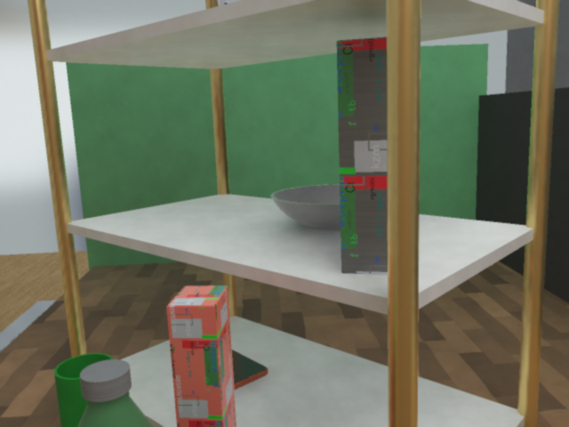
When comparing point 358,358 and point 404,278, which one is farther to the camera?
point 358,358

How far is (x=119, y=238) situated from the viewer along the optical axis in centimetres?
60.6

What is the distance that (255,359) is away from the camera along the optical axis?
2.510 feet

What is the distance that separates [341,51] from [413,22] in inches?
3.37

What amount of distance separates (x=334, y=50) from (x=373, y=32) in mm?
143

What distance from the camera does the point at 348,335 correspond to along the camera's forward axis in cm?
86.3

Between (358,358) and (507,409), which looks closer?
(507,409)

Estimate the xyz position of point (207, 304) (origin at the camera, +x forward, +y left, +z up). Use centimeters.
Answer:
(38.3, 5.6, -6.7)

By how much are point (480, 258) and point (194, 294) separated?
24.7cm

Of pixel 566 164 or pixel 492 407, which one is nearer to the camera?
pixel 492 407

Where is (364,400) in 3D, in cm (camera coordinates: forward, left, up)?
(64.5, -9.9, -23.0)

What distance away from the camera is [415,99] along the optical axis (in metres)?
0.327

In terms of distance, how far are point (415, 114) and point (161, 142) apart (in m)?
1.044

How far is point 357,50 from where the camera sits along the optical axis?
15.47 inches

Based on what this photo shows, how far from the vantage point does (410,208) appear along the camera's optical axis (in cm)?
33.8

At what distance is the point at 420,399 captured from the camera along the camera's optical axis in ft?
2.106

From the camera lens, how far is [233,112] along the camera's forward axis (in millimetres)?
1288
